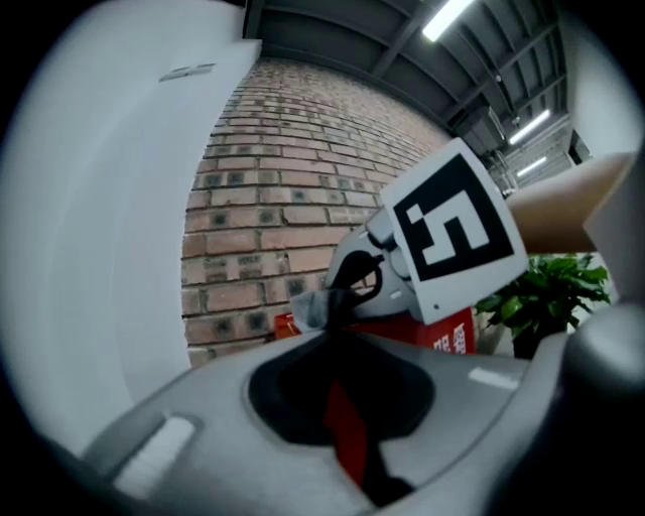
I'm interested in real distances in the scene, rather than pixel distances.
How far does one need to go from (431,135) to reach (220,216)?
1.923 meters

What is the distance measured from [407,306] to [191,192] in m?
0.485

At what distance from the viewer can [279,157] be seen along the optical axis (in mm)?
405

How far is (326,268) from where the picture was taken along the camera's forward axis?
0.361 meters

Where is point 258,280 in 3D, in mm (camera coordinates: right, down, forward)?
(-147, 52, 302)

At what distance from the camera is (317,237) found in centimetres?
37.5

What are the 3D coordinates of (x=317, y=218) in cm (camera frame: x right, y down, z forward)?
(-2.7, -9.9, 39.0)

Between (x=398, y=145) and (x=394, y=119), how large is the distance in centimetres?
44.7

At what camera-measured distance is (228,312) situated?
0.262 metres

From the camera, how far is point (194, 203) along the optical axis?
28.7 cm

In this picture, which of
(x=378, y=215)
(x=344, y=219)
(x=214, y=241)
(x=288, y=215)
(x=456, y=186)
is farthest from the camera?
(x=344, y=219)

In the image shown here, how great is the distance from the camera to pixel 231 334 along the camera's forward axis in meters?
0.253

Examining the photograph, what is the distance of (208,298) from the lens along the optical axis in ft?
0.835

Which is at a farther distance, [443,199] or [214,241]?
[214,241]

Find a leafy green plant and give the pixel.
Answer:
(544, 296)

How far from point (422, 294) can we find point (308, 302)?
11.9cm

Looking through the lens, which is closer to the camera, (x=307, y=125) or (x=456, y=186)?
(x=456, y=186)

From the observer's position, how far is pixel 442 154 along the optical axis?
0.185 feet
